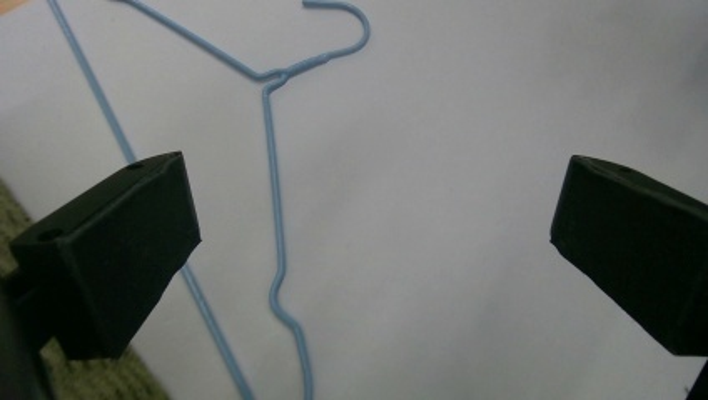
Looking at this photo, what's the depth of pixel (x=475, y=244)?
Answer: It's roughly 23 cm from the lens.
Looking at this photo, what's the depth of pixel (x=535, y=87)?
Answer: It's roughly 28 cm from the lens.
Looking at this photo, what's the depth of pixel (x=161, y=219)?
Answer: It's roughly 8 cm from the lens.
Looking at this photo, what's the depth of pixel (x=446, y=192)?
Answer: It's roughly 24 cm from the lens.
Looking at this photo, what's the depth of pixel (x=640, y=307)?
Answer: It's roughly 7 cm from the lens.
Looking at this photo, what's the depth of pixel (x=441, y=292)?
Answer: It's roughly 22 cm from the lens.
